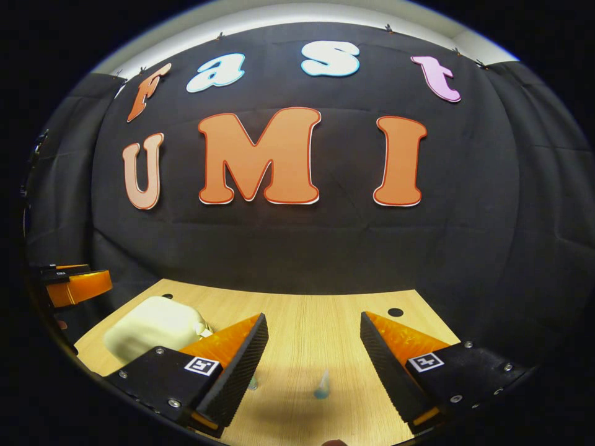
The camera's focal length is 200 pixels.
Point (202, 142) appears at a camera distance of 489mm.
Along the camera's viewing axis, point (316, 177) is 510mm out.
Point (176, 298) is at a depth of 606mm.
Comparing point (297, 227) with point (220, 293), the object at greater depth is point (220, 293).
